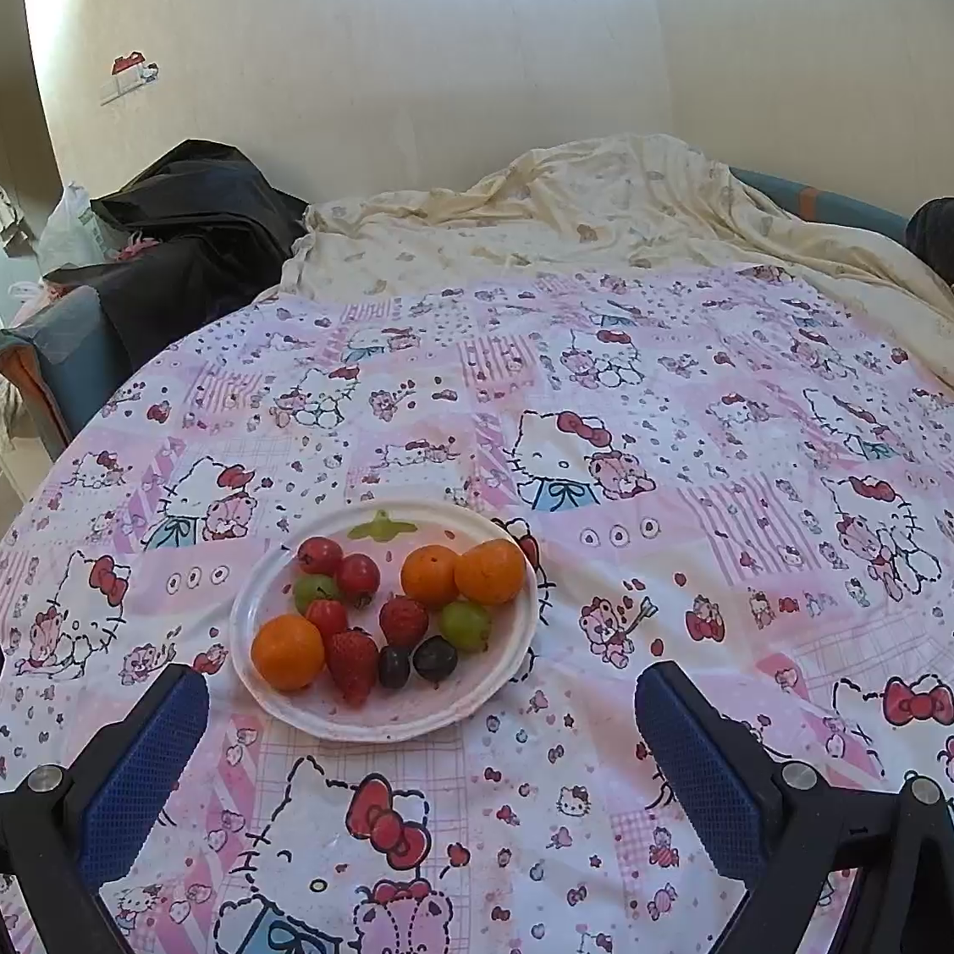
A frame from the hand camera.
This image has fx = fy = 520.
Test: the large orange at 289,649 width greater than 3.2 inches? Reply YES or NO.
Answer: NO.
Estimate the distance from the camera to the bedspread at 736,485. I need it in inches. A rough figure will do.
Answer: Approximately 14 inches.
Range to the plate? I need it in inches. A rough figure will do.
Answer: Approximately 11 inches.
What's the z-distance of the large orange at 289,649 from the camera? I need it in inches. A rough figure will do.
Answer: Approximately 11 inches.
